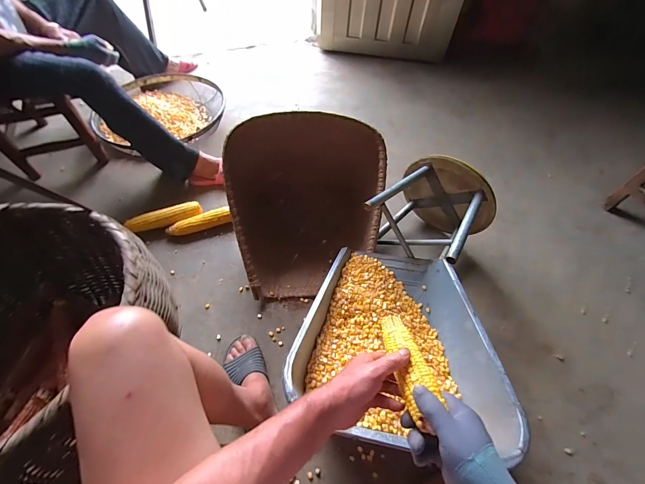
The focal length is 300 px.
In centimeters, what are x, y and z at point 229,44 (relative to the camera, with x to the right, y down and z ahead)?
(-53.0, -112.5, 172.2)

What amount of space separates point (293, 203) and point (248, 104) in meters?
0.751

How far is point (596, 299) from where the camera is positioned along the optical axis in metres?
0.925

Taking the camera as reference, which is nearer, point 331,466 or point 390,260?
point 331,466

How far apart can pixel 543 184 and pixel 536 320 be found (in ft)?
1.983

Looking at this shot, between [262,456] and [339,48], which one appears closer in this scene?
[262,456]

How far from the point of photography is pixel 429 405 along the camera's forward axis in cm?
35.5

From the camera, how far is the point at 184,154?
42.60 inches

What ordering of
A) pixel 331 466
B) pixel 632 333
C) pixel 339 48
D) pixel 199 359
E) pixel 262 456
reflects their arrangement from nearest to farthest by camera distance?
pixel 262 456
pixel 199 359
pixel 331 466
pixel 632 333
pixel 339 48

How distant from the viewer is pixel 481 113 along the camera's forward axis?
141.0 cm

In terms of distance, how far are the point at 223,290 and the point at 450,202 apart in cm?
74.5

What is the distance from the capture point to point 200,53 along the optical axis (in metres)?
1.640

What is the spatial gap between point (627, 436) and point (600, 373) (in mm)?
145

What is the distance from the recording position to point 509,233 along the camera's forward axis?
1099mm

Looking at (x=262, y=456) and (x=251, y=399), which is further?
(x=251, y=399)

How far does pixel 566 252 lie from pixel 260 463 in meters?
1.131

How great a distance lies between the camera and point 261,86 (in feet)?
5.039

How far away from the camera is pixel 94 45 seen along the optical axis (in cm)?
95.2

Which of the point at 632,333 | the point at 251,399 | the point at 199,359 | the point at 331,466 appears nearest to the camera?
the point at 199,359

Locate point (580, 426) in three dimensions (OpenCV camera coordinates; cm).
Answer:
(63.9, 45.6, 74.7)

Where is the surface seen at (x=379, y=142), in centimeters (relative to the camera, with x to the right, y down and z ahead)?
(16.4, -28.5, 86.8)

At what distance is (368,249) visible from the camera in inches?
35.22

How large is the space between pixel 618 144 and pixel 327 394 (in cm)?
169.5
